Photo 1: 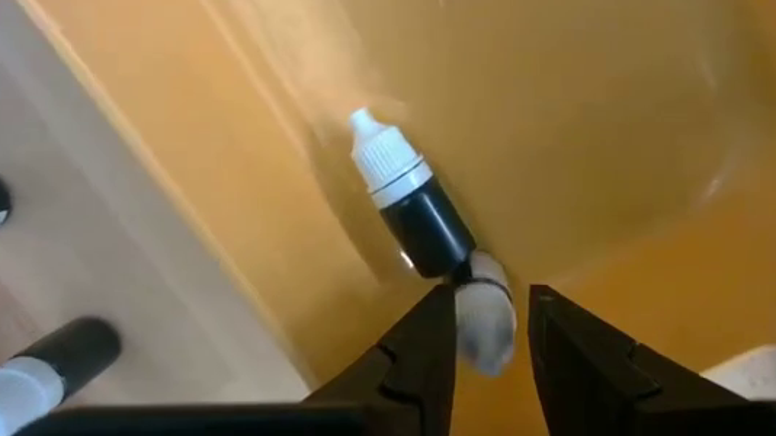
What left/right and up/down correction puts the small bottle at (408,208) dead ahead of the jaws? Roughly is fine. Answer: 2 centimeters to the left / 2 centimeters up
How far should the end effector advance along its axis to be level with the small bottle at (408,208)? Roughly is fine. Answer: 2 centimeters
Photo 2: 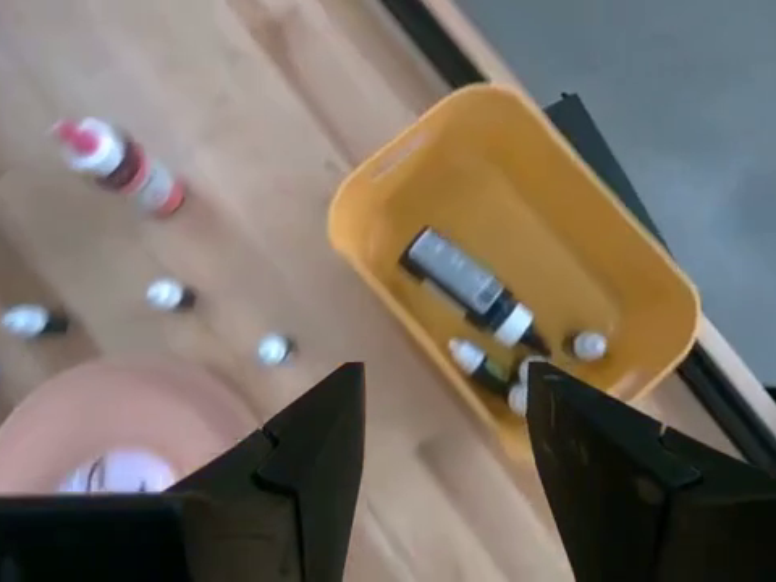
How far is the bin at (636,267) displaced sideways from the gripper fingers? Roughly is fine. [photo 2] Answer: 14 centimeters to the right
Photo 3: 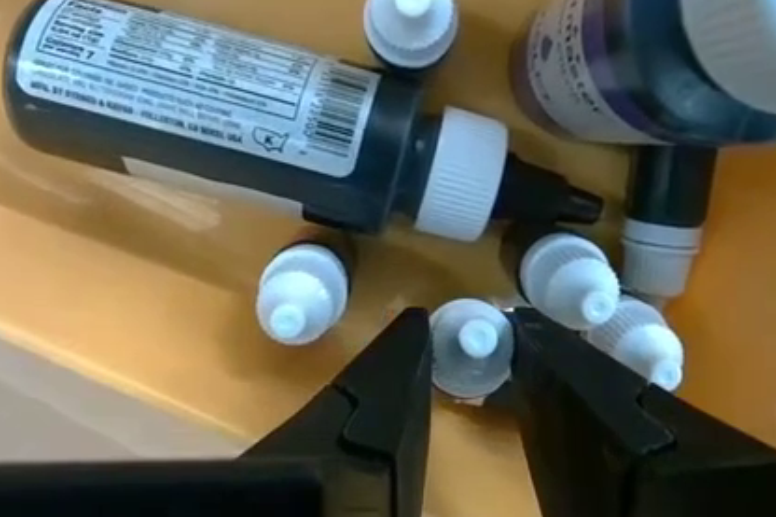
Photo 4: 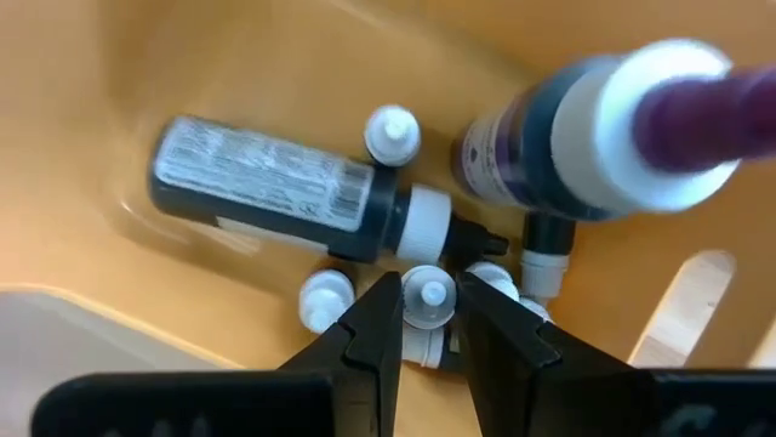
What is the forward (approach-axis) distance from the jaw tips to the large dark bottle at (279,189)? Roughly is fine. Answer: 2 centimeters
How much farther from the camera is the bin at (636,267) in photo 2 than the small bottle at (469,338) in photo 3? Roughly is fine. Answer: 23 centimeters
